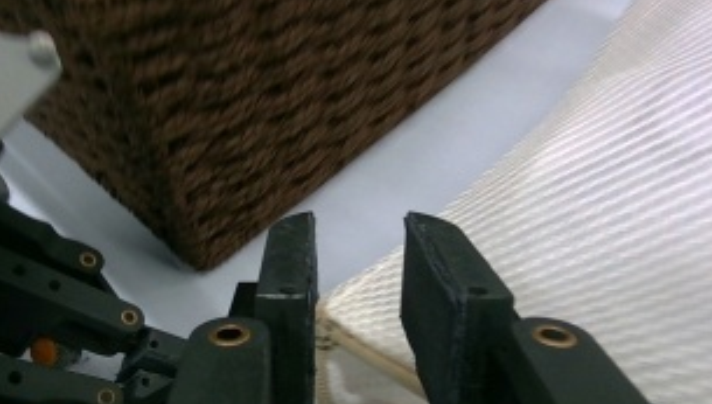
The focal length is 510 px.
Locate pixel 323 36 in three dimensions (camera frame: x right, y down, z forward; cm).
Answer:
(-1.2, -6.0, 18.6)

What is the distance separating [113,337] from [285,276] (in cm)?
9.5

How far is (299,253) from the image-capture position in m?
0.089

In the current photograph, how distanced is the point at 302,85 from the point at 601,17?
0.735ft

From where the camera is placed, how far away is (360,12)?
19.4 cm

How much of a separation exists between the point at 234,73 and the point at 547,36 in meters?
0.220

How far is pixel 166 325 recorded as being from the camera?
19.2cm

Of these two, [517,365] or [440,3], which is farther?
[440,3]

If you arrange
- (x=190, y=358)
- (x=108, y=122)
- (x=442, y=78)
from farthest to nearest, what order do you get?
(x=442, y=78), (x=108, y=122), (x=190, y=358)

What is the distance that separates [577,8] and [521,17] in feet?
0.145

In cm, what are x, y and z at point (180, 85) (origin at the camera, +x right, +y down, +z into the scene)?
(-5.3, -3.5, 15.1)

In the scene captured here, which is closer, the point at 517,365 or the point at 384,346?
the point at 517,365

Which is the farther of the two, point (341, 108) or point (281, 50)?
point (341, 108)

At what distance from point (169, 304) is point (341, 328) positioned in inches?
3.52

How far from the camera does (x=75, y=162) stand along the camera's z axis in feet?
0.815

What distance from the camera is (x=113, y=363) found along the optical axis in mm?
178

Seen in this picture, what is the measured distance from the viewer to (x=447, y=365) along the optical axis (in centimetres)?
7.7

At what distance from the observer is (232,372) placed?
6.1 centimetres

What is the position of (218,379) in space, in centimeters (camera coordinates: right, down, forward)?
(-1.7, 2.1, 5.9)

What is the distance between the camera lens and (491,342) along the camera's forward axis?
0.074 metres

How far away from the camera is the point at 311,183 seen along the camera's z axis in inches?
8.83

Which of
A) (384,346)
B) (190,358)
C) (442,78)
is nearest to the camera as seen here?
(190,358)

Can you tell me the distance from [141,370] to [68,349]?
1.11 inches
